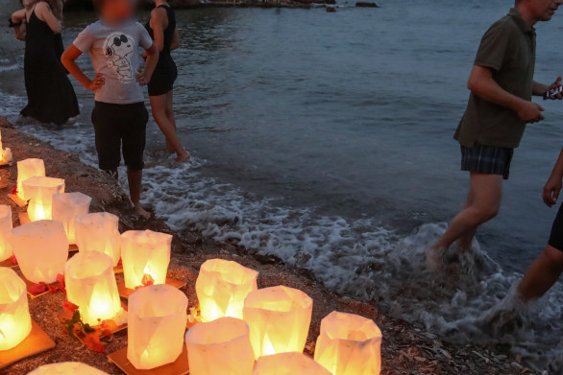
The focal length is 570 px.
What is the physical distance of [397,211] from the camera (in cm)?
624

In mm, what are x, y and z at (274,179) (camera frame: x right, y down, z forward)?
(-117, -82, 6923)

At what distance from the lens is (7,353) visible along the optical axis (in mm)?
2370

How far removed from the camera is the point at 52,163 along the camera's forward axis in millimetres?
5181

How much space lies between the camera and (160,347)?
7.84 ft

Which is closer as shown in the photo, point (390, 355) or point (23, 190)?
point (390, 355)

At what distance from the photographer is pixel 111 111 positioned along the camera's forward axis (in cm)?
427

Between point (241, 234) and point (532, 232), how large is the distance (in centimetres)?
287

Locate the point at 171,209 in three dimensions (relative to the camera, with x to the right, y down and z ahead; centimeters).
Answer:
(-109, 22, 549)

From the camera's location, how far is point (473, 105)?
3846mm

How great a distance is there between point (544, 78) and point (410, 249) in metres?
15.6

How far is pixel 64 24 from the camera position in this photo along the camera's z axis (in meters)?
24.1

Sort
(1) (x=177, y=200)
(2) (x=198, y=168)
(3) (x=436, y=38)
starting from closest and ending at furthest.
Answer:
(1) (x=177, y=200) < (2) (x=198, y=168) < (3) (x=436, y=38)

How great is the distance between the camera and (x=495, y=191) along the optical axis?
12.5 ft

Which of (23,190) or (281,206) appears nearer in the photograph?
(23,190)

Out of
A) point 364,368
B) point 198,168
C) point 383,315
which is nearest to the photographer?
point 364,368

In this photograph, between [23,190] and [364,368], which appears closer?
[364,368]

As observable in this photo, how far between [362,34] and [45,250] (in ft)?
92.2

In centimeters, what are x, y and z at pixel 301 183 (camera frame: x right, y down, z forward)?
(20, -3, 686)

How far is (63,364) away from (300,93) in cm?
1124

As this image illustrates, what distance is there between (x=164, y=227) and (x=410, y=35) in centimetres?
2713

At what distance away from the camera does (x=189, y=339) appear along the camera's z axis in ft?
6.83

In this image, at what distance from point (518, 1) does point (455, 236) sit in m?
1.52
